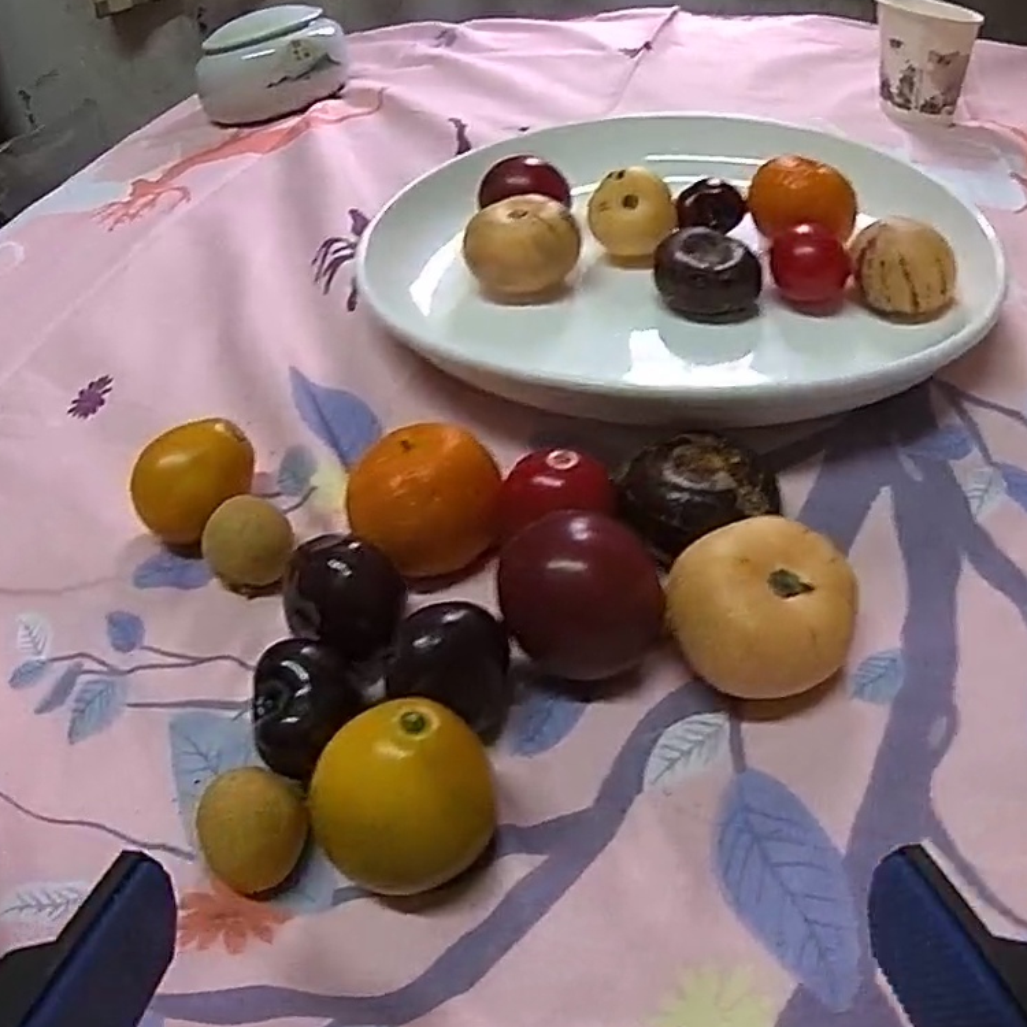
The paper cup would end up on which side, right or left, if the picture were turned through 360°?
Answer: right
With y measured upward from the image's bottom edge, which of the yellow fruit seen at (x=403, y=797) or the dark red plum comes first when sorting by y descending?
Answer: the dark red plum
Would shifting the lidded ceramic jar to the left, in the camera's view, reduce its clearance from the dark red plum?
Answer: no
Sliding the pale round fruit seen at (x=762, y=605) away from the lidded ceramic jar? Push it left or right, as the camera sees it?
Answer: right
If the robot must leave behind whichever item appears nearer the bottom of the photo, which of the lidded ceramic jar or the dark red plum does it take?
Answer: the lidded ceramic jar
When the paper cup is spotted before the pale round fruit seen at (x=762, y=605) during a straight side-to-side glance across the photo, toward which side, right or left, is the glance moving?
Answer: left
